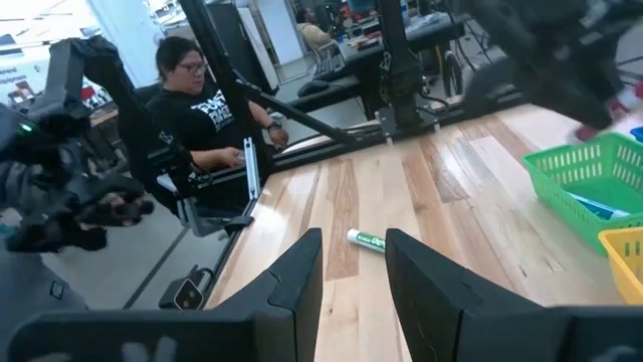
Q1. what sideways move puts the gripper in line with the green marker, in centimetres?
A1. right by 4.2

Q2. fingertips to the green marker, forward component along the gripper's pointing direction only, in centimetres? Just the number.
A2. 30.9

